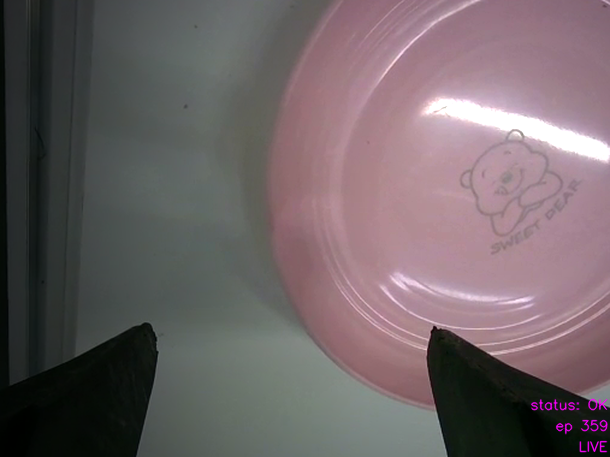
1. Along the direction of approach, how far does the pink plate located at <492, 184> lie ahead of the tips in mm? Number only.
70
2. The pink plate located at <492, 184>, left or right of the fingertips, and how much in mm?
right: 79
